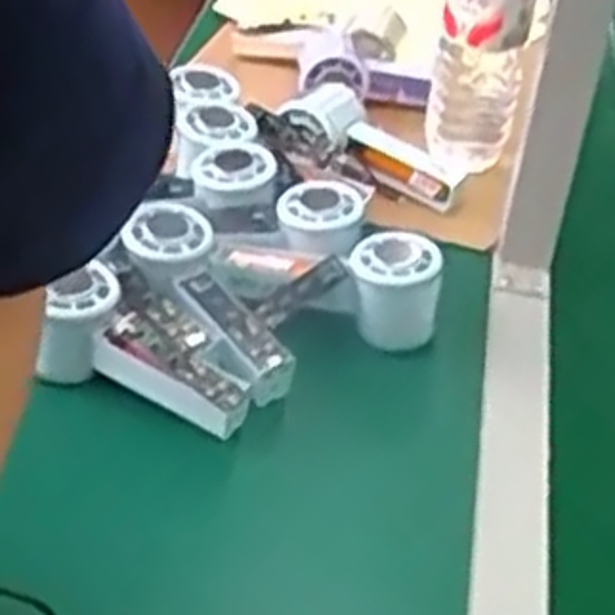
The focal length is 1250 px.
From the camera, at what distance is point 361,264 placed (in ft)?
2.57

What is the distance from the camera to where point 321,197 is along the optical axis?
0.84m

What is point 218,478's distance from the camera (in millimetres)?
711

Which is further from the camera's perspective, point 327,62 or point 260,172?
point 327,62

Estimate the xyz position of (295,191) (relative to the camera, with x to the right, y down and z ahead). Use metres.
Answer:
(-0.008, -0.078, 0.848)

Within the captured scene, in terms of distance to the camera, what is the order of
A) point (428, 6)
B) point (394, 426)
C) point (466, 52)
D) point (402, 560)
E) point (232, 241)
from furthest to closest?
point (428, 6) > point (466, 52) > point (232, 241) > point (394, 426) > point (402, 560)

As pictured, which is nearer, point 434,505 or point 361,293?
point 434,505

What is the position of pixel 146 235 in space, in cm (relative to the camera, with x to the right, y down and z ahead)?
(-10.1, -4.5, 78.3)

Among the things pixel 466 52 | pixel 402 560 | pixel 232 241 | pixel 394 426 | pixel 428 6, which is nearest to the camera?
pixel 402 560

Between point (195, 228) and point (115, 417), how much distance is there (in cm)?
13.7

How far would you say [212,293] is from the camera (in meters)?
0.78

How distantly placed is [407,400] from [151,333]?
0.545ft

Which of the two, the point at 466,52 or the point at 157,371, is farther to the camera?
the point at 466,52

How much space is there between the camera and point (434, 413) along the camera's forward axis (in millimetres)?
768

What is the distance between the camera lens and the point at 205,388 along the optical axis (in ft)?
2.32

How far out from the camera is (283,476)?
71.9 centimetres

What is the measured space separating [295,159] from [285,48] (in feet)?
0.63

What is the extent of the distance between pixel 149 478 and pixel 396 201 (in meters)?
0.32

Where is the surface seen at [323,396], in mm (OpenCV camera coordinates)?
(10, 55, 769)

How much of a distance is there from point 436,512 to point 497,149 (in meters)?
0.37

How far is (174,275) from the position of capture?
2.550 ft

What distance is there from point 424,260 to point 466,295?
3.40 inches

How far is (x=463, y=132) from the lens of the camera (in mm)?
979
